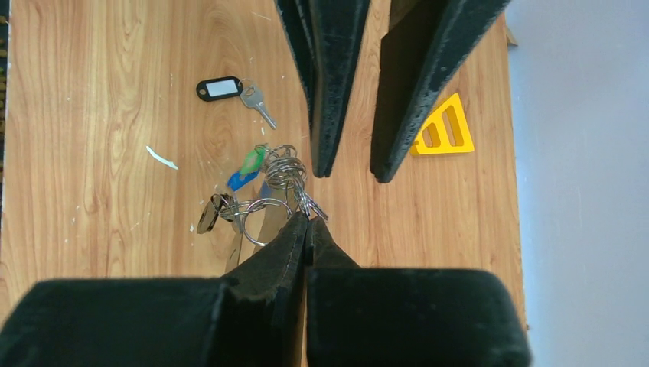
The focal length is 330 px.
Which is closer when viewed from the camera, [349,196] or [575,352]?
[349,196]

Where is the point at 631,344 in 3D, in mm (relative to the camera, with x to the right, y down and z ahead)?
(459, 241, 484)

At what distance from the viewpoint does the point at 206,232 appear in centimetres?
31.7

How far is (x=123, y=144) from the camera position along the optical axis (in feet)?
0.962

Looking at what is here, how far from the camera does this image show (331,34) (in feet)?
0.265

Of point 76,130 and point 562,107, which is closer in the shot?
point 76,130

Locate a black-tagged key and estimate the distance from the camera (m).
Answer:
(222, 88), 0.338 m

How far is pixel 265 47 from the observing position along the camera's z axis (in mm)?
371

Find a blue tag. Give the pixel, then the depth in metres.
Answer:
[239, 180], 0.334 metres

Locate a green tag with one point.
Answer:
(252,160)

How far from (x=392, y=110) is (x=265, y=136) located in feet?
0.877

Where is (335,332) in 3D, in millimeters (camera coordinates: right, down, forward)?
(1, 14, 31)

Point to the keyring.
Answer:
(285, 170)

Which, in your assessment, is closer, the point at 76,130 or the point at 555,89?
the point at 76,130

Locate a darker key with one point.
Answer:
[207,214]

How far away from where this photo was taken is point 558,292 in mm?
564

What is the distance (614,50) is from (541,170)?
8.20 inches

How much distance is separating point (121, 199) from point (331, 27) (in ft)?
0.922

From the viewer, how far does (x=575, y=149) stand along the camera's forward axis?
542mm

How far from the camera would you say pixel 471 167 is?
0.543 meters

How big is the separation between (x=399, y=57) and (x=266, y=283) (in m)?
0.081

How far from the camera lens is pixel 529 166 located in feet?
1.991
